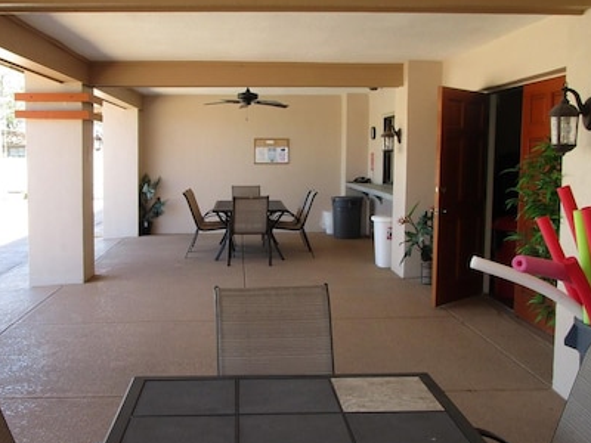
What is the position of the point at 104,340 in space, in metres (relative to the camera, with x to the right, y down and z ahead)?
(-1.42, 0.88, 4.33)

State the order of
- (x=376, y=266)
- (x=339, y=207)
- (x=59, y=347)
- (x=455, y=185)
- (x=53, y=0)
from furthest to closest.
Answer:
(x=339, y=207) → (x=376, y=266) → (x=455, y=185) → (x=59, y=347) → (x=53, y=0)

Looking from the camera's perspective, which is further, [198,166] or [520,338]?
[198,166]

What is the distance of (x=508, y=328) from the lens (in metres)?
4.80

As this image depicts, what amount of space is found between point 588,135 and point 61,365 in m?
3.45

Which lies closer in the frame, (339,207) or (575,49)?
(575,49)

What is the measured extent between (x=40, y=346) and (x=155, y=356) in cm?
92

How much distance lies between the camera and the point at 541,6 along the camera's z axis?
120 inches

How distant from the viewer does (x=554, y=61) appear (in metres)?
4.11

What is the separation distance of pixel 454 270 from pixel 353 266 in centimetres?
187

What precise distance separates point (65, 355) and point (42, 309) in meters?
1.32

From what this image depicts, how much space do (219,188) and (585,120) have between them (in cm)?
753

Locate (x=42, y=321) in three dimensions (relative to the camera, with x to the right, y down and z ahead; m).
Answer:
(-2.10, 0.82, 4.80)

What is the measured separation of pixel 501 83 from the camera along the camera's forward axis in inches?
196

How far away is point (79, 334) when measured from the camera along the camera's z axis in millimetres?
4466

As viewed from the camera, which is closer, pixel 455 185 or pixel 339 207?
pixel 455 185

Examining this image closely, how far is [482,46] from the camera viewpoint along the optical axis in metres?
5.33

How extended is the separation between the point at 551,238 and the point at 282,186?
7770 millimetres

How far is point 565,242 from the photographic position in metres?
3.41

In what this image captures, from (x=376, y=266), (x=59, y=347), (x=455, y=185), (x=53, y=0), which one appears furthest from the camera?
(x=376, y=266)

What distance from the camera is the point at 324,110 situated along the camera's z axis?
1012 centimetres

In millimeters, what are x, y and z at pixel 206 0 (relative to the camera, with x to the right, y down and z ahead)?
(-449, -1106, 2896)

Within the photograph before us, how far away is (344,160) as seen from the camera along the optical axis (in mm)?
10047
